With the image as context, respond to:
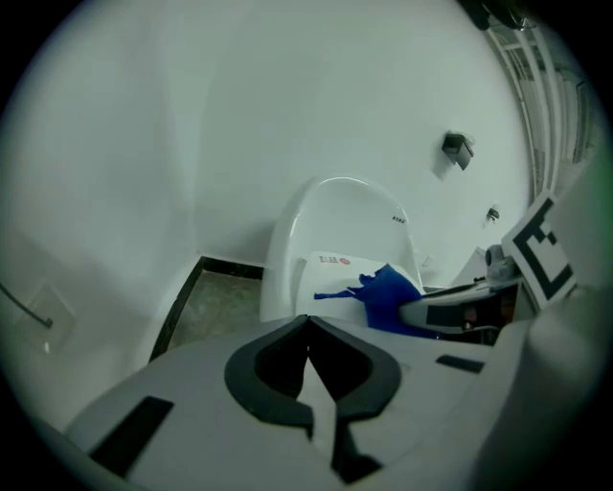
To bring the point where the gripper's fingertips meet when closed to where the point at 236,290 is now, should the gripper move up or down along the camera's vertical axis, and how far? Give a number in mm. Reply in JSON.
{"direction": "down", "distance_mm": 168}

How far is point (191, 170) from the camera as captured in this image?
1.372 feet

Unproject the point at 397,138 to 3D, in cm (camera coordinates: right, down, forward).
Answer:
(39.9, -46.3, 48.1)

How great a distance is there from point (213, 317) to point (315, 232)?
55.7 cm

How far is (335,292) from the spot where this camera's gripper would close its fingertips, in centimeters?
11.9

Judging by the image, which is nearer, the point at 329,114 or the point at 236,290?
the point at 329,114

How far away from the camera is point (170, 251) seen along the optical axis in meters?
0.408

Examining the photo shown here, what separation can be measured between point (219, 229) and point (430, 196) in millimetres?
1111

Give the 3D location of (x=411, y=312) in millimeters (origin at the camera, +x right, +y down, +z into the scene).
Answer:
(110, 70, 124)

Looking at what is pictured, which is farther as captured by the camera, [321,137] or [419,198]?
[419,198]

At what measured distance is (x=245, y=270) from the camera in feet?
2.337

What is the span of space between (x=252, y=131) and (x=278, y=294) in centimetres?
53.8

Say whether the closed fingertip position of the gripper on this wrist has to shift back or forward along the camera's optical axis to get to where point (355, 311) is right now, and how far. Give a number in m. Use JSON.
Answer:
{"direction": "forward", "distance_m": 0.091}

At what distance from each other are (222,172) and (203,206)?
171 millimetres

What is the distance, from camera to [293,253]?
0.247m

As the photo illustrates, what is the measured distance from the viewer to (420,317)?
0.113 m

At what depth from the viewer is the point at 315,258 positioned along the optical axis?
0.897ft

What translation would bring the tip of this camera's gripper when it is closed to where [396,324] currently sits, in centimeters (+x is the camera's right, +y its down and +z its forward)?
(9.5, 3.8, 2.8)

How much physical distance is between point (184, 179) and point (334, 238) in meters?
0.544

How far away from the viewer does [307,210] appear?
0.893 ft

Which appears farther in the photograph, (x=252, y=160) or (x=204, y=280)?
(x=204, y=280)

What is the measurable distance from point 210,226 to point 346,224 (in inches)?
22.78

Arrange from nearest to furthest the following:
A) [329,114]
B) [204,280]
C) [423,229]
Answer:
[329,114] < [204,280] < [423,229]

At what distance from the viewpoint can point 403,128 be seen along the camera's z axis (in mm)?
458

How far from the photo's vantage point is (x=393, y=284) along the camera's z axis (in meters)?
0.147

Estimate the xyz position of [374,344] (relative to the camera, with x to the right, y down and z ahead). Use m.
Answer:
(0.035, 0.051, 0.061)

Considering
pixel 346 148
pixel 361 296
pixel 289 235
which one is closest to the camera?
pixel 361 296
